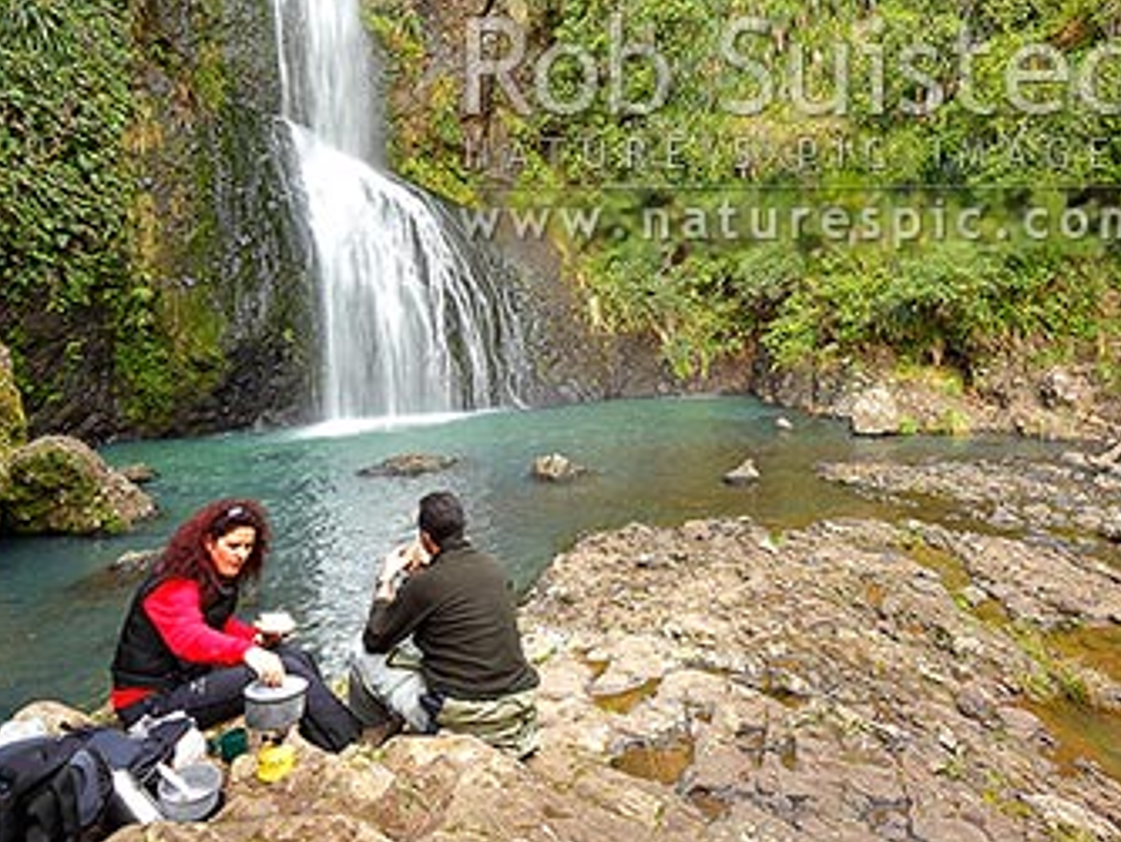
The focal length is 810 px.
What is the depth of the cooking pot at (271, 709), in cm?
300.9
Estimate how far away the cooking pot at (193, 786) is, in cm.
249.2
